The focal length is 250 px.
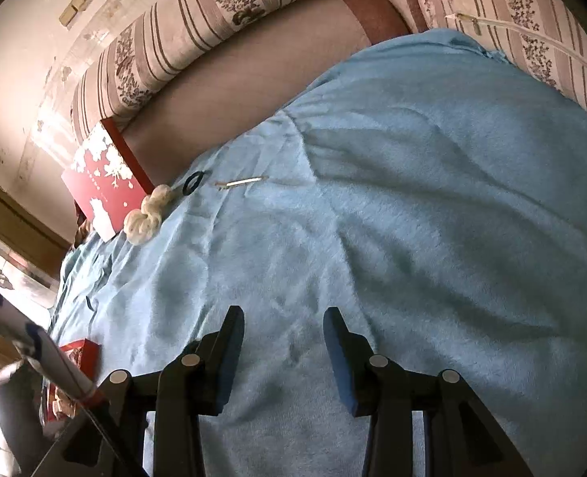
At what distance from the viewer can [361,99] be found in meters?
0.28

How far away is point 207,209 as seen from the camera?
0.32 meters

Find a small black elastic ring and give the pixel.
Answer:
[194, 181]

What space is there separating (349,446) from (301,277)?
0.13 meters

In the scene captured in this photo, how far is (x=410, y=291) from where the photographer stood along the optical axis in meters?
0.14

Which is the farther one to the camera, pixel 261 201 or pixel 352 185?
pixel 261 201

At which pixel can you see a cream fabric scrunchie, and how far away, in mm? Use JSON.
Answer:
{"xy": [147, 216], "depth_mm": 387}

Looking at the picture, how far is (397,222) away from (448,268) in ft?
0.16

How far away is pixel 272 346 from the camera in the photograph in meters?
0.17

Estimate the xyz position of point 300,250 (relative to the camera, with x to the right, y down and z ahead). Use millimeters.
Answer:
(6, 10, 207)

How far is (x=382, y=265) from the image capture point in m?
0.16

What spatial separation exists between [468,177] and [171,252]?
0.33 meters

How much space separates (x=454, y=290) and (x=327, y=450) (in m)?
0.12

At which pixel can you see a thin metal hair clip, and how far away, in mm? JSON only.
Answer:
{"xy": [242, 182], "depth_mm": 315}

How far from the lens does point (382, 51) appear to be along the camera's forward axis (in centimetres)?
32.2

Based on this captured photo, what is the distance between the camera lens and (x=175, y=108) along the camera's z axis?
1.417ft

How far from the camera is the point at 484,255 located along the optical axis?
12.1 cm

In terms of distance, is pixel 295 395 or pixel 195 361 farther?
pixel 295 395

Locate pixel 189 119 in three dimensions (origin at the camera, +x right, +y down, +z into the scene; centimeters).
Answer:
(-21.5, -25.3, 45.1)

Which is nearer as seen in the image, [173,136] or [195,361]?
[195,361]
